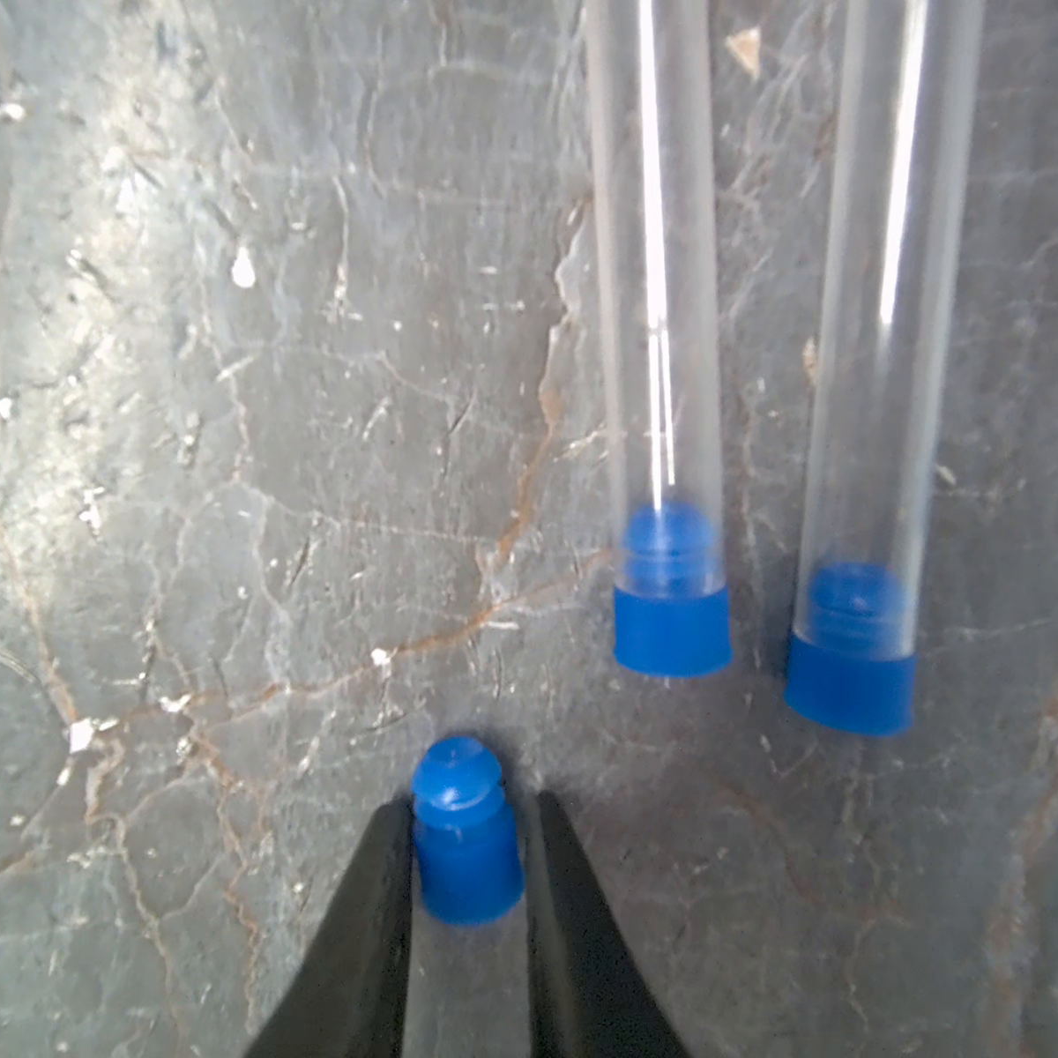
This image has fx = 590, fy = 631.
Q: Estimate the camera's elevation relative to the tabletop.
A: 3.6 inches
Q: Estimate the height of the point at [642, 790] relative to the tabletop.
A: 0.0 inches
